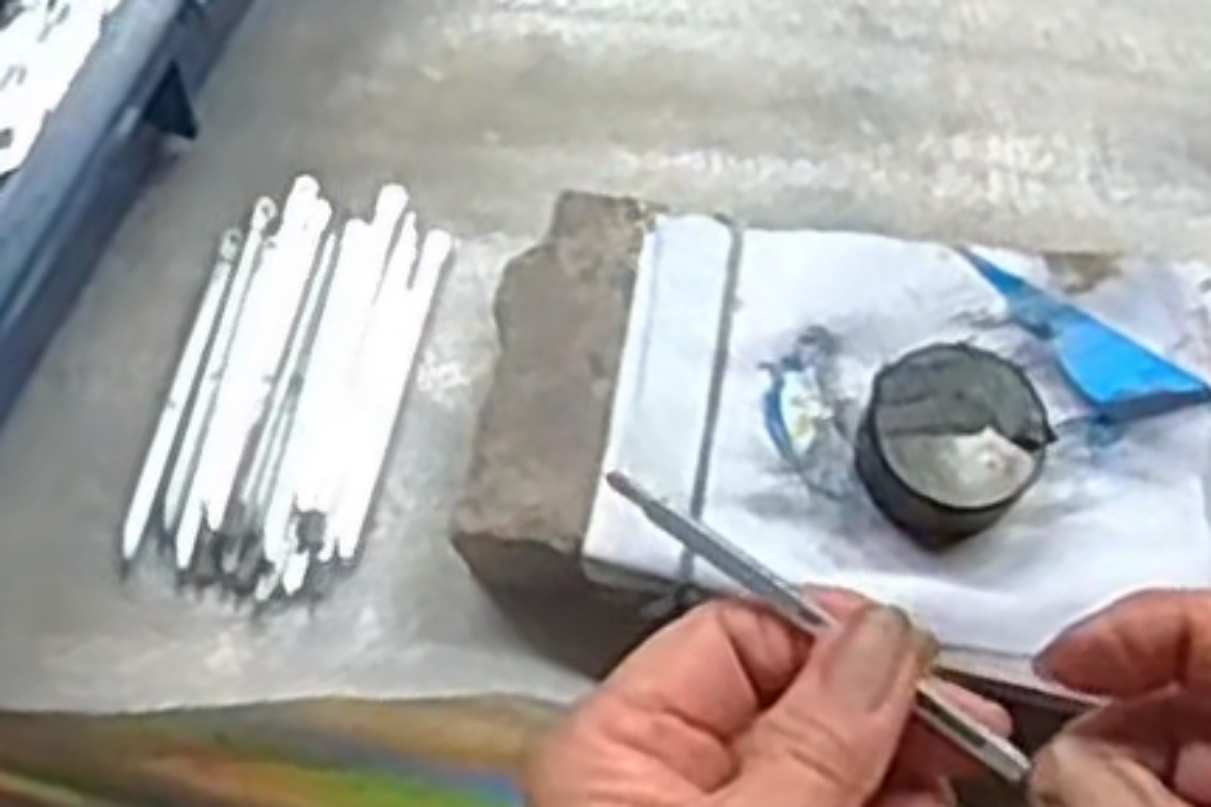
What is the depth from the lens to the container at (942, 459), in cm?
40.9
